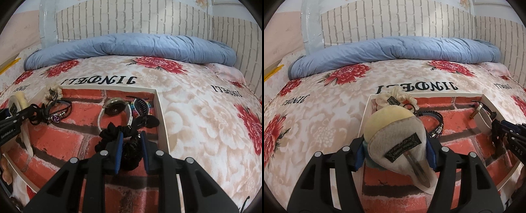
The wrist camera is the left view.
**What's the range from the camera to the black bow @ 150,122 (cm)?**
16.1 centimetres

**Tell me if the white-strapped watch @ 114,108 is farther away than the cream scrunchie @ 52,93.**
no

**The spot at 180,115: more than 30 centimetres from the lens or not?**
no

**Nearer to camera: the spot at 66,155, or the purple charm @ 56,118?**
the spot at 66,155

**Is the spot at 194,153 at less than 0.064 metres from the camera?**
no

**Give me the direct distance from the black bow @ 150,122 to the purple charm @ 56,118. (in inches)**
7.3 inches

